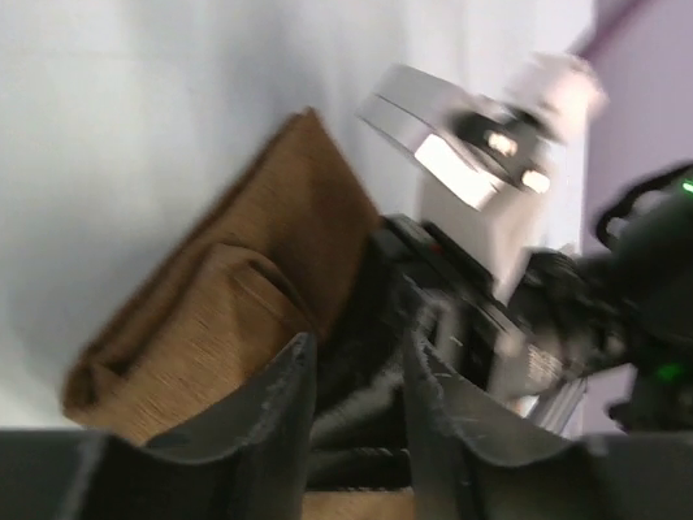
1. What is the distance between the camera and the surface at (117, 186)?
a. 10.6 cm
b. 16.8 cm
b. 16.8 cm
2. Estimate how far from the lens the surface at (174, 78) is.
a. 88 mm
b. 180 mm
b. 180 mm
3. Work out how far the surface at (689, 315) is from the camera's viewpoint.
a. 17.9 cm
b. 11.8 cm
a. 17.9 cm
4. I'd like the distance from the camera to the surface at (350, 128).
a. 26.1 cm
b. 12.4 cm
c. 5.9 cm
a. 26.1 cm
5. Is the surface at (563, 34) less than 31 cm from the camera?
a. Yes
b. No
b. No
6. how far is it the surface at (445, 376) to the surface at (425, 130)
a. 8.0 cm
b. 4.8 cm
a. 8.0 cm
